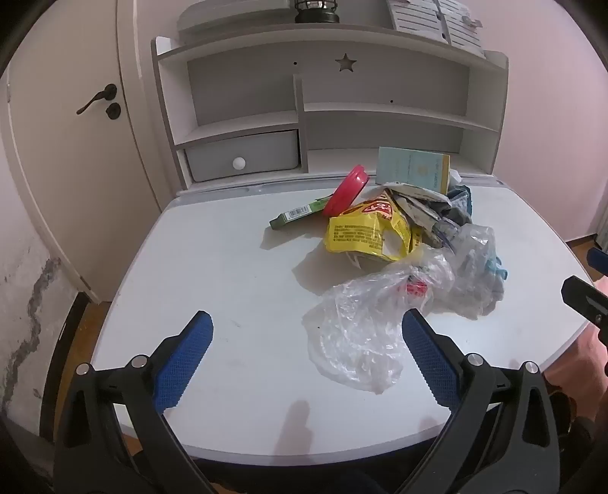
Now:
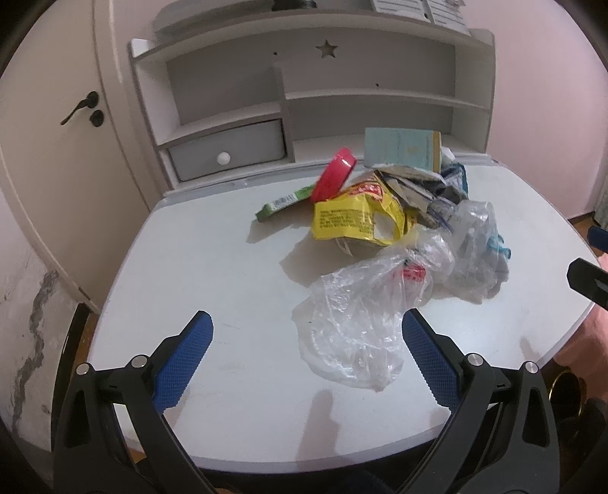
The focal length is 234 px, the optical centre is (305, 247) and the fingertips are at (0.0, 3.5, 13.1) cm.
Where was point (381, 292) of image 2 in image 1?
[386, 304]
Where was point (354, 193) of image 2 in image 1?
[366, 211]
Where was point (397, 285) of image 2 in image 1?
[400, 299]
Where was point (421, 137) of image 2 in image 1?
[432, 159]
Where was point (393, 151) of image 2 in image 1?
[404, 169]
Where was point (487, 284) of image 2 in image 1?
[483, 302]
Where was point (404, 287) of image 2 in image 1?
[407, 300]
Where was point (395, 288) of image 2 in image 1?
[398, 301]
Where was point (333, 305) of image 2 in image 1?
[342, 313]
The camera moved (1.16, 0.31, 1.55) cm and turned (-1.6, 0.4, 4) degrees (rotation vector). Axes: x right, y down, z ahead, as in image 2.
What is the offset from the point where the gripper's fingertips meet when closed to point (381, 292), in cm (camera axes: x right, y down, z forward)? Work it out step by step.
Match in image 1: (386, 304)
Lens distortion: small
Corrected for the turn = (386, 304) rotated by (1.6, -0.4, -4) degrees = (387, 291)
Shift in x = 387 − 381 = 6 px, too small to triangulate
Estimated depth ≈ 17.5 cm
Right of the camera ≈ 6.0 cm
Down from the camera ≈ 3.6 cm
From the fingertips = (right, down, depth) − fingertips = (6.0, 3.6, 17.5) − (0.0, 3.5, 13.1) = (6.0, 0.1, 4.4) cm
Would the fingertips close on that exact spot? no
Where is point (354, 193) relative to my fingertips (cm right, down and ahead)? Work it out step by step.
Match in image 1: (366, 211)
Lens distortion: small
Corrected for the turn = (366, 211) rotated by (1.6, -0.4, -4) degrees = (362, 200)
Shift in x = 362 − 354 = 8 px, too small to triangulate
Estimated depth ≈ 20.5 cm
Right of the camera ≈ 4.5 cm
Down from the camera ≈ -4.9 cm
From the fingertips = (right, down, depth) − fingertips = (4.5, -4.9, 20.5) − (0.0, 3.5, 13.1) = (4.5, -8.4, 7.4) cm
Would the fingertips close on that exact spot? no
